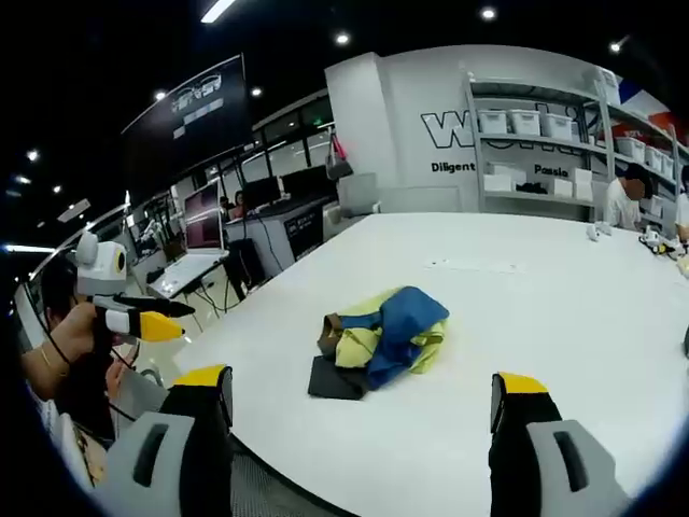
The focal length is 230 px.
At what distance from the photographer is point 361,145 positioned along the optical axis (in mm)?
2435

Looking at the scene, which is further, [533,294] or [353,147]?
[353,147]

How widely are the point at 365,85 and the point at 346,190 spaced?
1368 millimetres

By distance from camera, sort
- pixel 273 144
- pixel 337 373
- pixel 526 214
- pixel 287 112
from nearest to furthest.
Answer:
1. pixel 337 373
2. pixel 526 214
3. pixel 287 112
4. pixel 273 144

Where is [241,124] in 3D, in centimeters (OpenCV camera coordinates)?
(-33.7, -42.3, 49.9)

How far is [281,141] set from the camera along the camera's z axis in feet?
11.609

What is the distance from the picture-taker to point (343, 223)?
8.039 ft

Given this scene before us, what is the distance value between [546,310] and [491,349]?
0.174 m

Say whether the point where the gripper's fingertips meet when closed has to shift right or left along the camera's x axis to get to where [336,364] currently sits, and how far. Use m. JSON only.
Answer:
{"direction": "left", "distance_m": 0.044}

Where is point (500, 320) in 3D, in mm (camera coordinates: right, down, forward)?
(269, 96, 361)

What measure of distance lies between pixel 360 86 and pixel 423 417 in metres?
3.002

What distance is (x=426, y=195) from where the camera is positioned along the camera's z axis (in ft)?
3.868

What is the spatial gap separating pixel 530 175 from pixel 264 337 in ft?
9.465

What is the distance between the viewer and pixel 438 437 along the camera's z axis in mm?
207

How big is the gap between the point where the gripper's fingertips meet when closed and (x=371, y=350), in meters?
0.198

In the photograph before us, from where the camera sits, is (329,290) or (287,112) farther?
(287,112)

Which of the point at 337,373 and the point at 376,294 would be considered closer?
the point at 337,373

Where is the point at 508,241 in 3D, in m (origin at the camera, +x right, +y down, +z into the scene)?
(0.522, -0.096, 0.656)

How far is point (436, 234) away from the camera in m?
0.826

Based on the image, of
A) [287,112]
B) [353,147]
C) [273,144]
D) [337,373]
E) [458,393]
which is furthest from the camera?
[273,144]

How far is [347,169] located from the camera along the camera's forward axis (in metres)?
2.530

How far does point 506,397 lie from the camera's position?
0.067 m

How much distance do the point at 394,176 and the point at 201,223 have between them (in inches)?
89.12

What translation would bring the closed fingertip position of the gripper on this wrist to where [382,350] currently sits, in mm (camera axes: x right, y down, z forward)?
(23, 55, 166)

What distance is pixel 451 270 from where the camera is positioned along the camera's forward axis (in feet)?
1.841

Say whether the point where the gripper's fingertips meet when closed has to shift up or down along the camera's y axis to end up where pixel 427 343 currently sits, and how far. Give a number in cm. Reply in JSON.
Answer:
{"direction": "down", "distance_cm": 4.5}

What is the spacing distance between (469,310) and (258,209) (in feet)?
9.791
